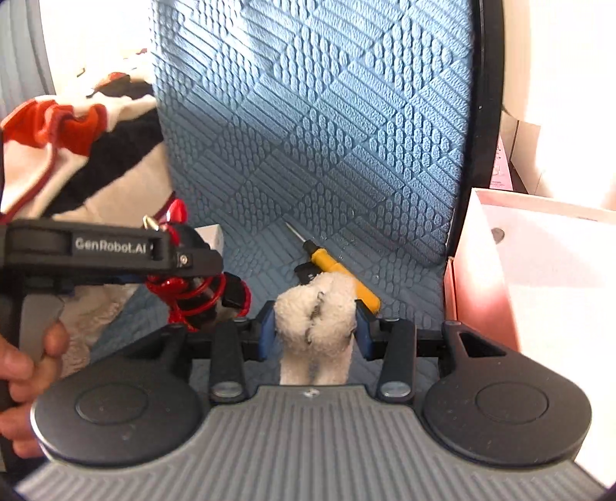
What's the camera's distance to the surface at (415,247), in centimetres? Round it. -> 30 cm.
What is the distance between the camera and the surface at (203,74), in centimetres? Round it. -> 27 cm.
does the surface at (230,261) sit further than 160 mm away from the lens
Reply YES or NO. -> YES.
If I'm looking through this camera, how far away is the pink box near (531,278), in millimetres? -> 252 mm.
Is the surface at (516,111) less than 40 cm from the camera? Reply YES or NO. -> YES.
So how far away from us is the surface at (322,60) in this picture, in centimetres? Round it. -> 23 cm.
